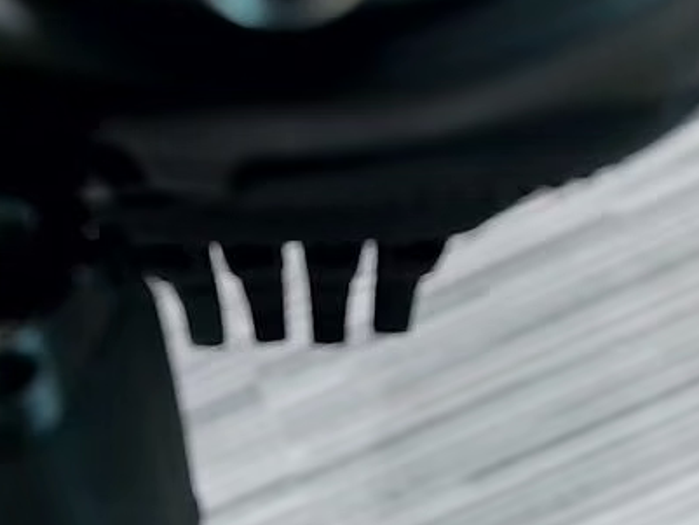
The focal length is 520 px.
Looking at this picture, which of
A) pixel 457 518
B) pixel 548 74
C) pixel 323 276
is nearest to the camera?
pixel 548 74

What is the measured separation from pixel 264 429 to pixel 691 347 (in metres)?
0.500

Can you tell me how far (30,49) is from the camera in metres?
0.047

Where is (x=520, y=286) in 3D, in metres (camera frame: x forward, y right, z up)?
(0.669, 0.211, -0.032)

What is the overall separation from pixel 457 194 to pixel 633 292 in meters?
0.661

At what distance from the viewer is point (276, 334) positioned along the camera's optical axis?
128mm

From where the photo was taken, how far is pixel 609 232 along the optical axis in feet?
2.248

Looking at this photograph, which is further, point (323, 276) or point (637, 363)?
point (637, 363)

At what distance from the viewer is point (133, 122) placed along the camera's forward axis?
2.12 inches

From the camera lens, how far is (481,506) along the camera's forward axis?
55.1 cm

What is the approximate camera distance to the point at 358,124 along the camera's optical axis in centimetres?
5.5

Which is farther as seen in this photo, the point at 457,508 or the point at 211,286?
the point at 457,508

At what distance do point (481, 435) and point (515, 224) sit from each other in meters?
0.280

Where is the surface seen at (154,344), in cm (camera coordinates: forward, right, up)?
(8.4, -3.2, -1.3)

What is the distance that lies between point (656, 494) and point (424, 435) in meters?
0.243

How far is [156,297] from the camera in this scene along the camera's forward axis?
0.284 feet

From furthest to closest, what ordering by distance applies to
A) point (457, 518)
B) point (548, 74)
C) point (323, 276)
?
point (457, 518), point (323, 276), point (548, 74)

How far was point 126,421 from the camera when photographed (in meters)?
0.074

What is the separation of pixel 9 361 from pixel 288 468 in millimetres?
585

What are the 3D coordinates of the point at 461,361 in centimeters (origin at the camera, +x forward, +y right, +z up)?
(63.2, 13.4, -12.1)

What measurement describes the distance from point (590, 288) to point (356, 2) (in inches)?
26.53

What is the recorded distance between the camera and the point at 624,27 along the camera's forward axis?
53 millimetres

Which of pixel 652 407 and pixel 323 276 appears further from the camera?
pixel 652 407
